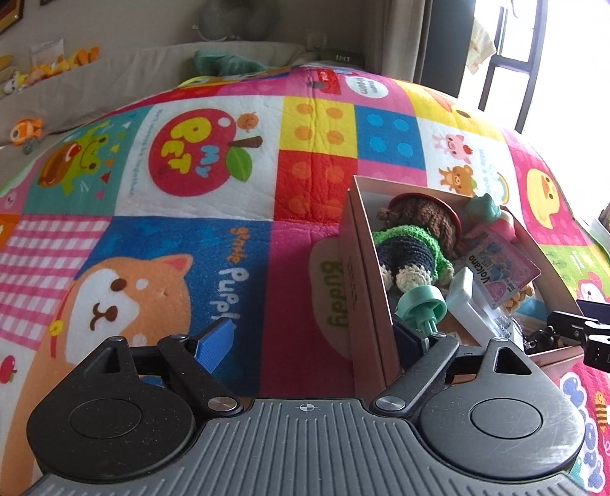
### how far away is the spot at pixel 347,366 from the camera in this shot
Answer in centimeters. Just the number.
18.7

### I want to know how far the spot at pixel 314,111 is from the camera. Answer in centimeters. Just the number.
34.8

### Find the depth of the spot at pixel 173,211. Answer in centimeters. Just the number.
29.8

